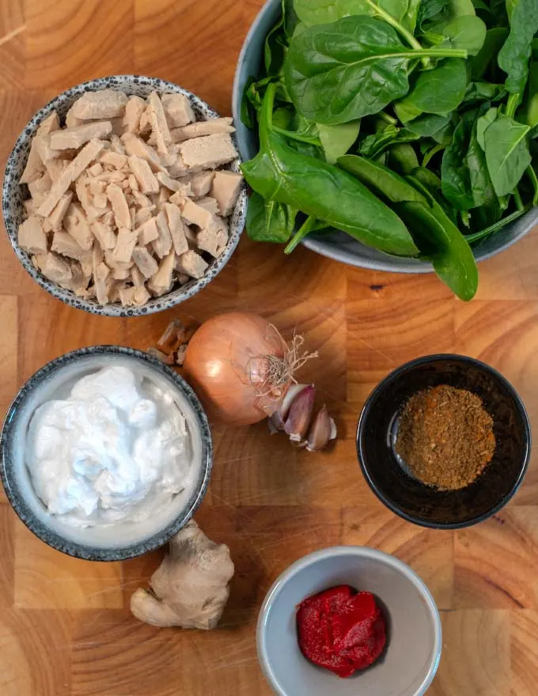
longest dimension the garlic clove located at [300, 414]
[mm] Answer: 37 mm
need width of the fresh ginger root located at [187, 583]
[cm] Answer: 6.1 cm
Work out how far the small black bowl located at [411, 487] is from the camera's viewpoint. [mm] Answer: 739 mm
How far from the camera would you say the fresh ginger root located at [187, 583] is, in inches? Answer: 28.0 in
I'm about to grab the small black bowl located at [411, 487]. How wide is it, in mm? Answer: 106 mm
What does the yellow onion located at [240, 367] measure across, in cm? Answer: 6.7 cm
